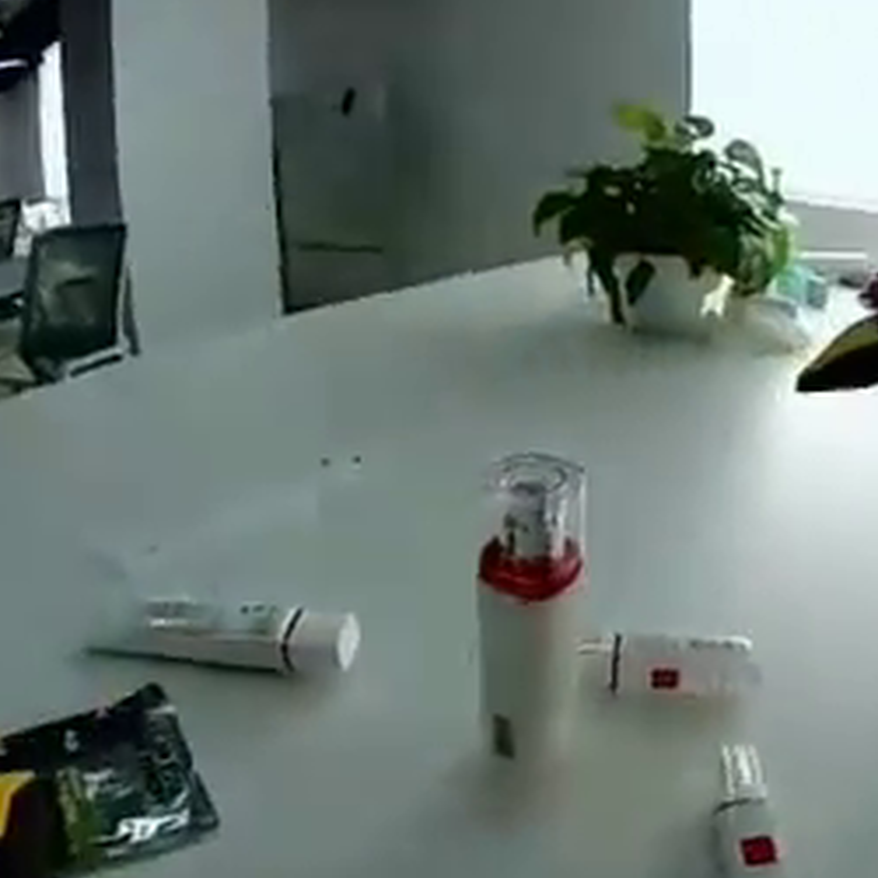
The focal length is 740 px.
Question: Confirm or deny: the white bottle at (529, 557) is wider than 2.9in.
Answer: no

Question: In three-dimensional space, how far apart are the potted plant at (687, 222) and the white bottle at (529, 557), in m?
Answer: ~0.836m

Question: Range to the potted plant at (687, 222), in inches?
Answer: About 39.8in from the camera.

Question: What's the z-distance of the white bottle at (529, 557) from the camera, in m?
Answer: Its depth is about 0.307m.

